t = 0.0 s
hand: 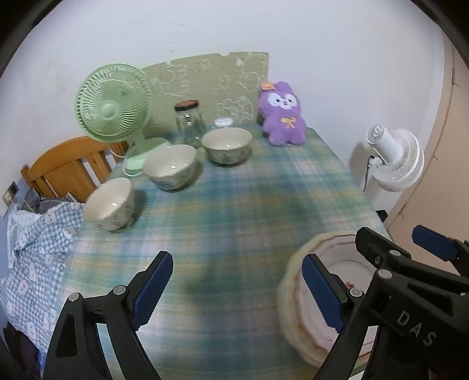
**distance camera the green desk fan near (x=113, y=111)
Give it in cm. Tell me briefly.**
It's roughly 30cm from the lens.

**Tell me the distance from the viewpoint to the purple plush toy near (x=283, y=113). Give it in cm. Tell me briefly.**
Close to 46cm.

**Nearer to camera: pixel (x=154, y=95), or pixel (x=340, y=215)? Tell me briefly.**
It's pixel (x=340, y=215).

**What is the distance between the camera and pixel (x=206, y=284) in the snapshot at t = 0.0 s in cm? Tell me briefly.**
It's roughly 25cm from the lens.

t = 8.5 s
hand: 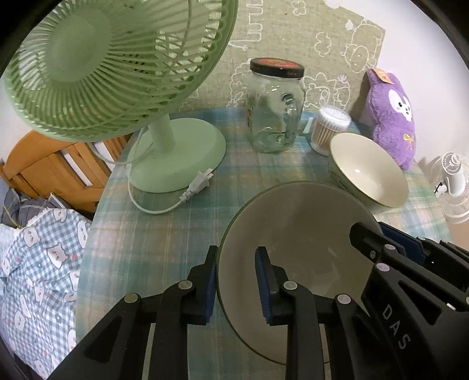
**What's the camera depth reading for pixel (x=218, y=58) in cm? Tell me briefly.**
Estimated at 11cm.

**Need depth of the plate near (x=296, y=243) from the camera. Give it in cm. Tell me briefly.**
It's about 14cm away.

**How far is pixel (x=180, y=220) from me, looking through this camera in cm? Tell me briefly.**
The depth is 21cm.

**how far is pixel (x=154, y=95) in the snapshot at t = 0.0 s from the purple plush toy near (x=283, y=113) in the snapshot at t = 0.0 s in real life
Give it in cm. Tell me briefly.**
Around 43cm, point to point.

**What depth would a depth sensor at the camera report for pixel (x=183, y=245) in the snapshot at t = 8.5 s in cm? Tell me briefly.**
I'd say 19cm.

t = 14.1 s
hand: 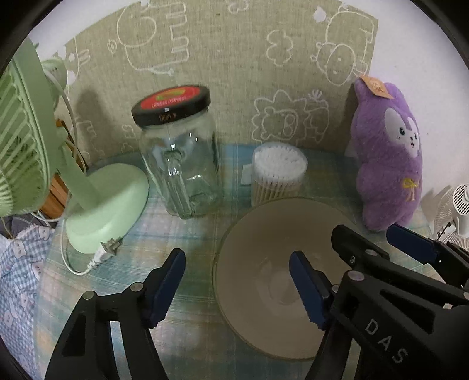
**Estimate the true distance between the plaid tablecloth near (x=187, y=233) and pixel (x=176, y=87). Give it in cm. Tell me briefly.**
About 16cm.

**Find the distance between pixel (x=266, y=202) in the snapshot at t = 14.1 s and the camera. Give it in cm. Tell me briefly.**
14cm from the camera.

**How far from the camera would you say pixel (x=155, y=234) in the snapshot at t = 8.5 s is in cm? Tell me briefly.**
Close to 20cm.

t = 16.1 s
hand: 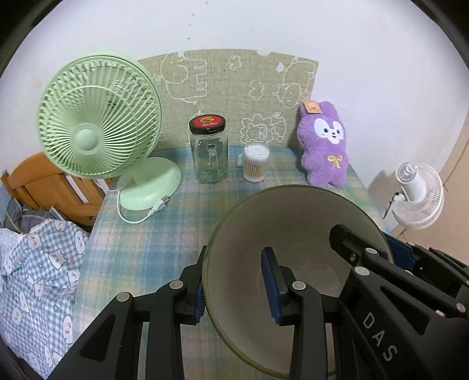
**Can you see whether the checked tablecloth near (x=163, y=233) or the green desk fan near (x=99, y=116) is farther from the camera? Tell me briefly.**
The checked tablecloth is further away.

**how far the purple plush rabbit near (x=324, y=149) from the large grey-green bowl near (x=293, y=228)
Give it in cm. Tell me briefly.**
Roughly 31cm.

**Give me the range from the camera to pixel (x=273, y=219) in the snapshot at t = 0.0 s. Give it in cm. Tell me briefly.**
Looks like 32cm.

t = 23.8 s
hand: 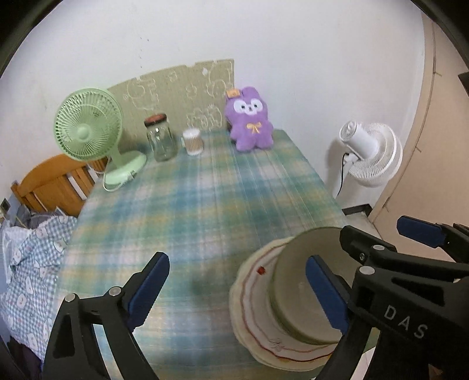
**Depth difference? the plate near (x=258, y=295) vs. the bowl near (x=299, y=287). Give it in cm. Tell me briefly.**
It's 7cm farther away.

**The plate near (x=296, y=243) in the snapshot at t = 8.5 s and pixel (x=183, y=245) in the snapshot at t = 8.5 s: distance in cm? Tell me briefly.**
Roughly 12cm in a straight line.

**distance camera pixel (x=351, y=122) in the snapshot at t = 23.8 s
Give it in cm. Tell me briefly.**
Roughly 52cm from the viewpoint.

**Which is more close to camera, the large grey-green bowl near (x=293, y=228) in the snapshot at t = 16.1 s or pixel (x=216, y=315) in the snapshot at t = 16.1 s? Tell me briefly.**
Pixel (x=216, y=315) in the snapshot at t = 16.1 s is closest.

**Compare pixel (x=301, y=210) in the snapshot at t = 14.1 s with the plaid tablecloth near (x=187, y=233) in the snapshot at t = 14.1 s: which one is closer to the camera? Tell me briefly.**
Pixel (x=301, y=210) in the snapshot at t = 14.1 s is nearer the lens.

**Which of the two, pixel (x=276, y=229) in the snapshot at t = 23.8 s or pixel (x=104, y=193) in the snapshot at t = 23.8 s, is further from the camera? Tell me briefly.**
My answer is pixel (x=104, y=193) in the snapshot at t = 23.8 s.

